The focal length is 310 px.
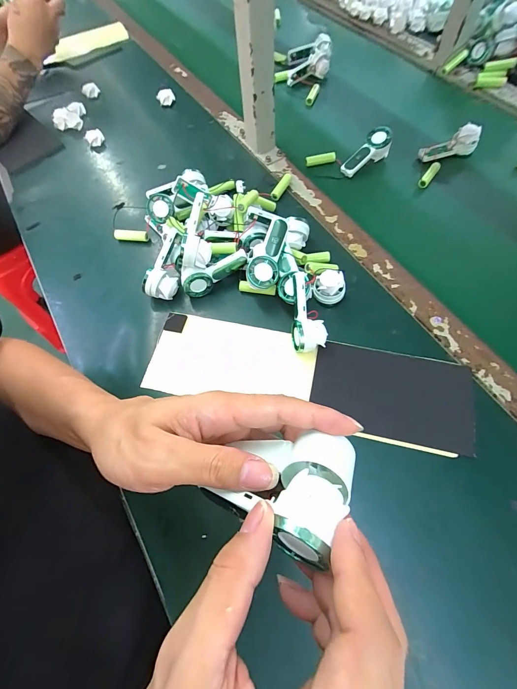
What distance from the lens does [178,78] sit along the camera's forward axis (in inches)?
30.43

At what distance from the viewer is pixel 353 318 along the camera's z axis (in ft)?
1.366

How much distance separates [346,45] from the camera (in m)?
0.732

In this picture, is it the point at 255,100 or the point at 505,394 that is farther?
the point at 255,100

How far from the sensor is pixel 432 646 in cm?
28.9

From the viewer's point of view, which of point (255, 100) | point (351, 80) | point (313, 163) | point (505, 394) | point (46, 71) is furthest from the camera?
point (46, 71)

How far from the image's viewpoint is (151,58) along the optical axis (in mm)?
810

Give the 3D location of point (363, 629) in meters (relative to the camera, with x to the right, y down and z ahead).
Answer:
(0.037, 0.101, 0.111)

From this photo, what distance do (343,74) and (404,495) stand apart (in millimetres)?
861

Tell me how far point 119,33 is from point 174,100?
1.401 feet

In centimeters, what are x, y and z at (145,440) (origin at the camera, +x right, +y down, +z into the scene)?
(-6.7, 5.6, 18.5)

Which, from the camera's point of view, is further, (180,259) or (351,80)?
(351,80)

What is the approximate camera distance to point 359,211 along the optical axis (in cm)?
56.2

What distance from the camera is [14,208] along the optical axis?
568 mm

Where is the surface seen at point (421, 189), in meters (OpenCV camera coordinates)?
(0.272, -0.258, 0.524)

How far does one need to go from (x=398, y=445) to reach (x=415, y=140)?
1.743 ft

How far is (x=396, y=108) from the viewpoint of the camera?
68.9cm

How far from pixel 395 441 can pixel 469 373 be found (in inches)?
4.93

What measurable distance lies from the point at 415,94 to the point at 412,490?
789 mm

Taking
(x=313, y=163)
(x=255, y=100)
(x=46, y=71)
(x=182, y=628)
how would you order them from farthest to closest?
(x=46, y=71), (x=313, y=163), (x=255, y=100), (x=182, y=628)

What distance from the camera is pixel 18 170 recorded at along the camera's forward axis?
0.627 metres

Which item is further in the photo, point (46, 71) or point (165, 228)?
point (46, 71)

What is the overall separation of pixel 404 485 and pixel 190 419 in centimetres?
26.3
